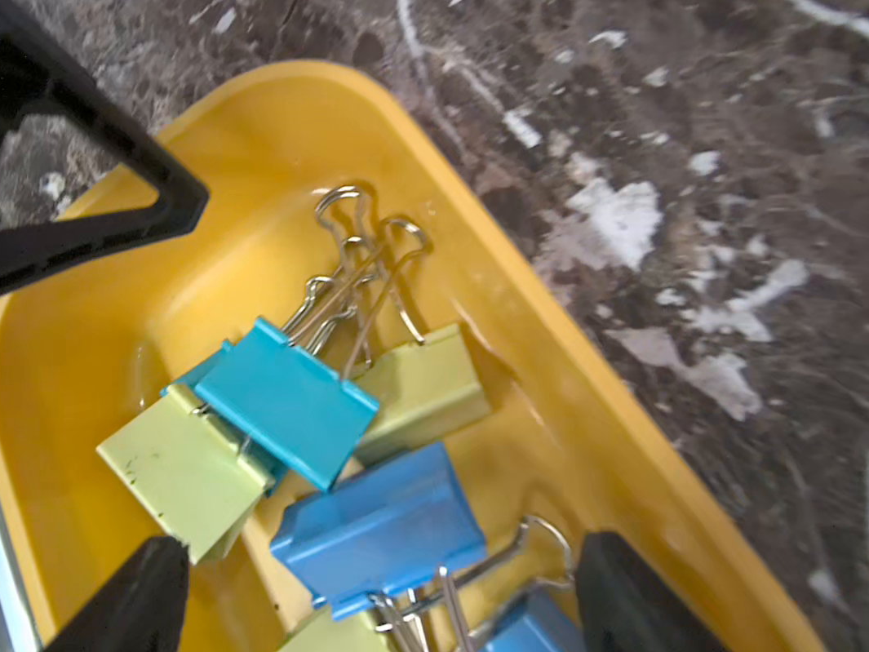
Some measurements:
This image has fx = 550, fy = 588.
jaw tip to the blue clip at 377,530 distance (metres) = 0.060
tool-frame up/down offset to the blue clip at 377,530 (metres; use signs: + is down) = 0.043
